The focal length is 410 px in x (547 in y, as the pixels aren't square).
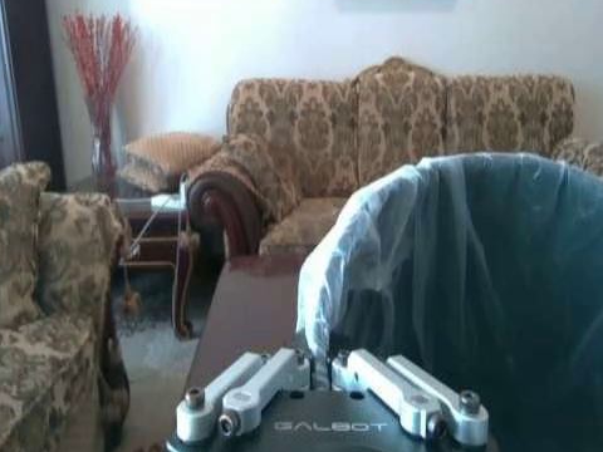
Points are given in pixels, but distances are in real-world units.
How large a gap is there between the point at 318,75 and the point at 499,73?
1229 millimetres

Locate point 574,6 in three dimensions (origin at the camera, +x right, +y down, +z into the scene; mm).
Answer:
(1820, -1096, 2685)

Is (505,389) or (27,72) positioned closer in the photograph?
(505,389)

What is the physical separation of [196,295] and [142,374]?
38.1cm

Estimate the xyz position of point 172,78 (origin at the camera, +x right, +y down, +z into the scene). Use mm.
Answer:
(-856, -741, 2685)

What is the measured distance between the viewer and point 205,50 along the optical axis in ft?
8.72

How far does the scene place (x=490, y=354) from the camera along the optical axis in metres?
0.28

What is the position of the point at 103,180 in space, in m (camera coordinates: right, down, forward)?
(-1.224, -0.216, 2.505)

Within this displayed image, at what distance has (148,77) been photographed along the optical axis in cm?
267.8

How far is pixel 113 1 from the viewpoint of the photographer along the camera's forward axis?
8.497 feet

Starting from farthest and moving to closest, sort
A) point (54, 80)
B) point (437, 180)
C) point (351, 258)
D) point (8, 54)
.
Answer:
1. point (54, 80)
2. point (8, 54)
3. point (437, 180)
4. point (351, 258)

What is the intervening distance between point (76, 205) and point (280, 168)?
1.10 meters

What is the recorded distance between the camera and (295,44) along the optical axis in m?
2.67

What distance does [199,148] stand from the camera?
2.35 metres

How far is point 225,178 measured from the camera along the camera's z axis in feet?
6.17

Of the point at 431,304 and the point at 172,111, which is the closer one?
the point at 431,304

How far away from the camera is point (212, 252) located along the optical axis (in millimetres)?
1972

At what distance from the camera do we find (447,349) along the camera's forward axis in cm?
27.3

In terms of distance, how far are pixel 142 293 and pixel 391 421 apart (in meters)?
2.46

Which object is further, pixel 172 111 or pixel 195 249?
pixel 172 111

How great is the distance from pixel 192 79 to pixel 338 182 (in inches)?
43.75

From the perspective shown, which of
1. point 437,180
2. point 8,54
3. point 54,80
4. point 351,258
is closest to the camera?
point 351,258

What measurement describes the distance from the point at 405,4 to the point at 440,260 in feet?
8.87
